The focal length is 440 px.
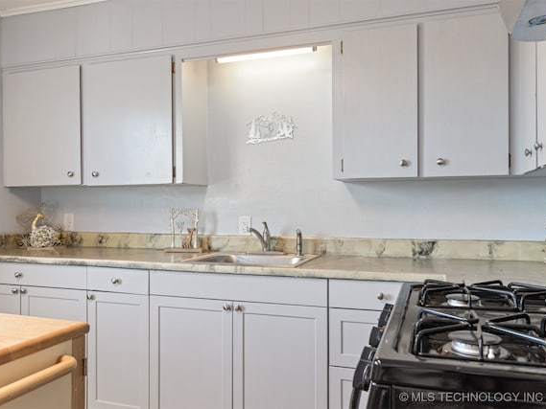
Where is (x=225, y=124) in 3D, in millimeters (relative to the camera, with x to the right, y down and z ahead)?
(-300, -514, 2784)

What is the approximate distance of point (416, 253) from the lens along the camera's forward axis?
94.7 inches

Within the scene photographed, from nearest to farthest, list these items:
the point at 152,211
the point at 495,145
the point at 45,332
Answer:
1. the point at 45,332
2. the point at 495,145
3. the point at 152,211

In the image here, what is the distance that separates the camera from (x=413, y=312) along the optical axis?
106 cm

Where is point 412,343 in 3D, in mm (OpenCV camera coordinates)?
(254, 254, 801)

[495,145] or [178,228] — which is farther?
[178,228]

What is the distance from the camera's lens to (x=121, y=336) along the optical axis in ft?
7.36

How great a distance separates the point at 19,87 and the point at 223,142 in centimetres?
140

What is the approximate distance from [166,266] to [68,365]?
111cm

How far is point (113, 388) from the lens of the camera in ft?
7.41

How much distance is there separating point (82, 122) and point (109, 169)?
37 centimetres

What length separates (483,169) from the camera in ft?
6.67

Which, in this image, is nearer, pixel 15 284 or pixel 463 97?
pixel 463 97

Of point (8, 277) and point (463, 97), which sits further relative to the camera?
point (8, 277)

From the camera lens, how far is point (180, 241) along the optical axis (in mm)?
2819

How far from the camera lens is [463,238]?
2.36m

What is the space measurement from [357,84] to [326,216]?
0.79 m

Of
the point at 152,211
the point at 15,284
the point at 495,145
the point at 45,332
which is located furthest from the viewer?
the point at 152,211

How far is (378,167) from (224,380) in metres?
1.27

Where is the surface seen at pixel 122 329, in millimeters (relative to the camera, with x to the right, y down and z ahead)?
(-776, 642, 2241)

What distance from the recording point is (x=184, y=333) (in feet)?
6.96

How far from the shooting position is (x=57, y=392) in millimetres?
1041

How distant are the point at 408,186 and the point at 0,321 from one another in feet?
6.58
